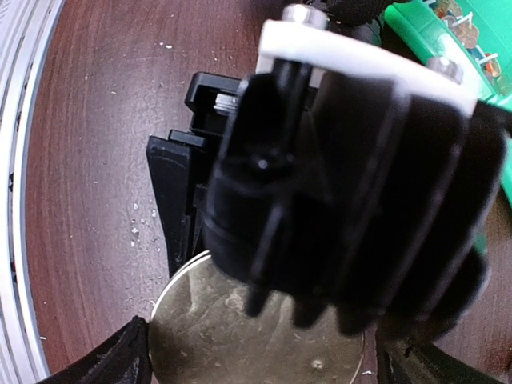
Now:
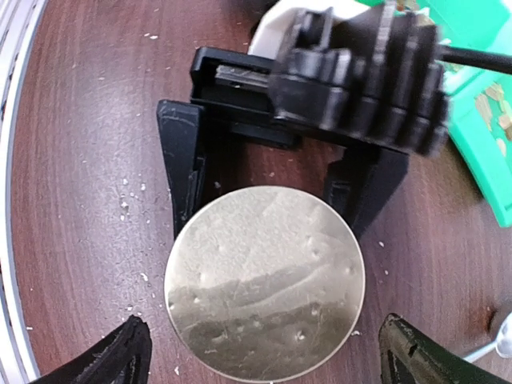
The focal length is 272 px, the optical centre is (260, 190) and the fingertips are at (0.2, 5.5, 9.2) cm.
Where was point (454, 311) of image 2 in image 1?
[475, 352]
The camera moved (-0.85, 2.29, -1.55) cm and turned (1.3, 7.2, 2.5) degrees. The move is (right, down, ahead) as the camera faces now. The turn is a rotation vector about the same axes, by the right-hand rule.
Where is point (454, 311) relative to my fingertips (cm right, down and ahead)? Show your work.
Match in image 1: (475, 352)
Lens distortion: too large to triangulate
Estimated depth ~ 18.0 cm
Right of the camera ~ 17.2 cm
Down from the camera ~ 10.7 cm
Offset = (right, down, depth) - fingertips = (17.2, 10.7, 18.0) - (0.2, 5.5, 9.2) = (17.0, 5.2, 8.8) cm
If I closed now, would that point be between the fingertips? no
